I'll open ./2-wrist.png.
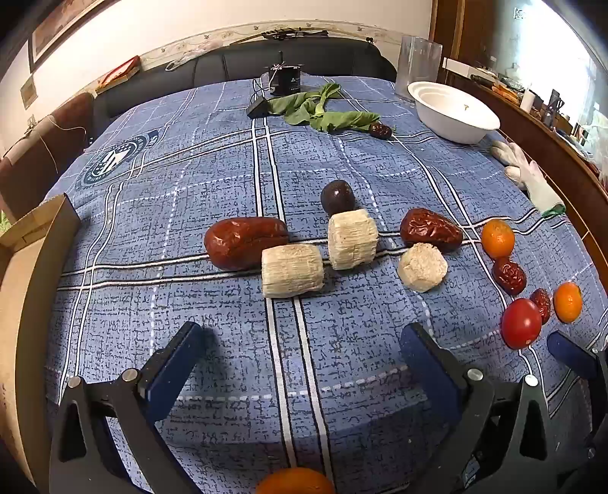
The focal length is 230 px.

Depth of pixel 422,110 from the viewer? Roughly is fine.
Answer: 25 cm.
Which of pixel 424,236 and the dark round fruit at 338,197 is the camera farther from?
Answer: The dark round fruit at 338,197.
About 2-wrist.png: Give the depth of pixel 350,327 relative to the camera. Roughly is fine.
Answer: 11 cm.
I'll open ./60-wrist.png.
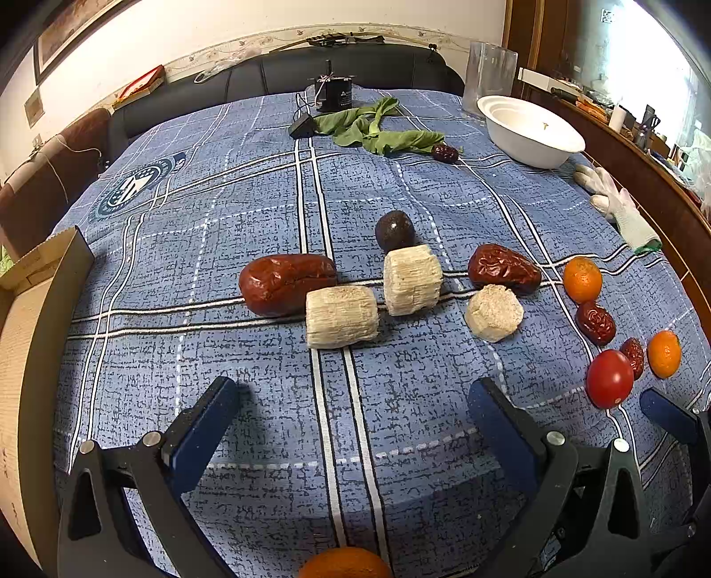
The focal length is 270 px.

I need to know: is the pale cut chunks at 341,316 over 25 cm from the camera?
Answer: No.
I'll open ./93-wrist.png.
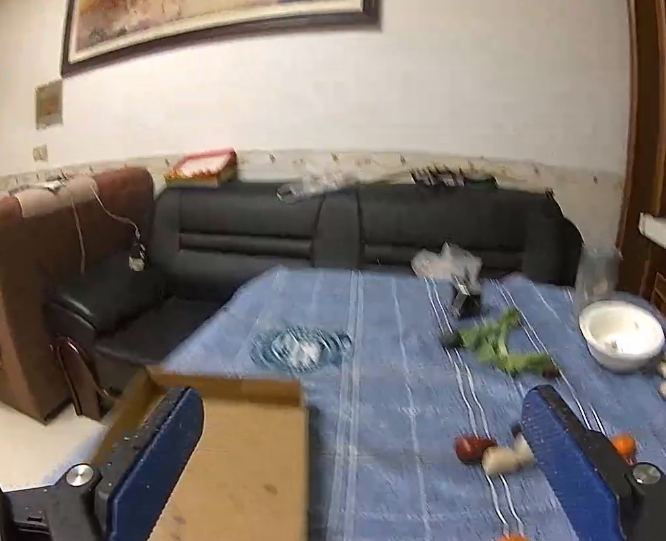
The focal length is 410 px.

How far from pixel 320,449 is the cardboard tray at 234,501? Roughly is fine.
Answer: 11 cm.
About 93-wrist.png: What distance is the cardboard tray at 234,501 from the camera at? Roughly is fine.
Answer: 33 cm.
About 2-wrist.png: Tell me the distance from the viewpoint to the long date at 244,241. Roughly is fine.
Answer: 12 cm.
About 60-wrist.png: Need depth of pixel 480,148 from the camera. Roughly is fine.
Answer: 26 cm.
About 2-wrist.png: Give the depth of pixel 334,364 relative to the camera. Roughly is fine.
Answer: 10 cm.
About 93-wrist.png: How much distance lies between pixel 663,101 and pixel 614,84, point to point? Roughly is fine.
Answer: 51 cm.
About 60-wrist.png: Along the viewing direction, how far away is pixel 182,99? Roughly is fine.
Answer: 82 cm.
